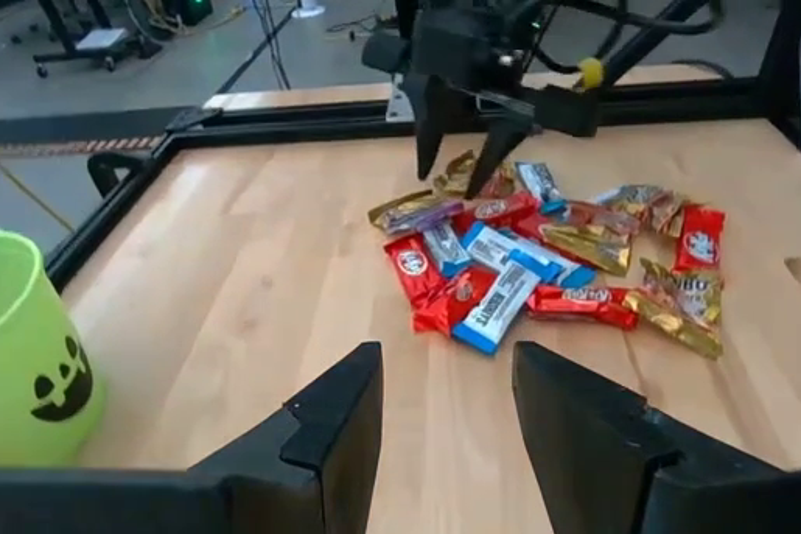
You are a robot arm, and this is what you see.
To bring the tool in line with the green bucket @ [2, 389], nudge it left.
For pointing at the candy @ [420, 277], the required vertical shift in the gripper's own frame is down.
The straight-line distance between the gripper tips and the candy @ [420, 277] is 0.305 m.
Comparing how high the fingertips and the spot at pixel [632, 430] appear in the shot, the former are higher.
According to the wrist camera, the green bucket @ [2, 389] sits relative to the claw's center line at 0.094 m down.
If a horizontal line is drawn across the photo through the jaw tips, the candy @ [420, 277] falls above it.
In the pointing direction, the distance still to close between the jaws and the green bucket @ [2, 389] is 0.144 m.
